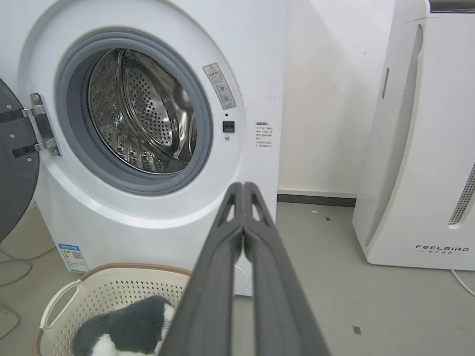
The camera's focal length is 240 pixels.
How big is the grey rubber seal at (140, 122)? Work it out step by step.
Actual span: about 33.5 cm
Edges: (85, 37), (182, 187)
Apparent span = sqrt((182 - 85)^2 + (187 - 37)^2) = 179 px
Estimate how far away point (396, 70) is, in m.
0.579
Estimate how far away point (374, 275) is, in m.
0.733
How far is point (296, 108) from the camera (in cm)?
90.6
